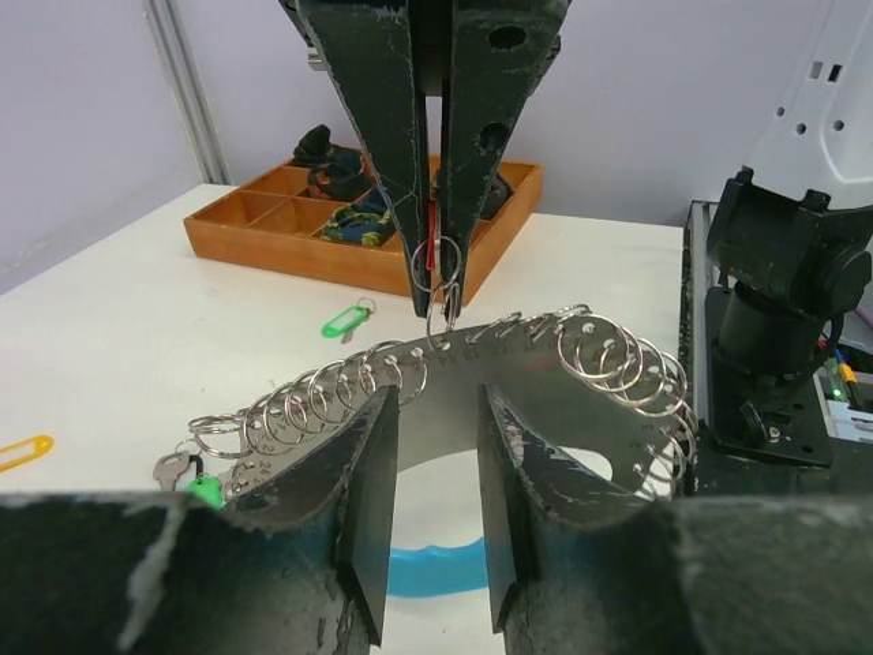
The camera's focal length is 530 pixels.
Would it be a mistake to describe the green tag at (356, 314) as being to the right of the yellow-tagged key at (34, 446) in this photo?
no
Which way, left or right in the image, would the green tag at (356, 314) be shoved if the yellow-tagged key at (34, 446) were pushed straight into it?
right
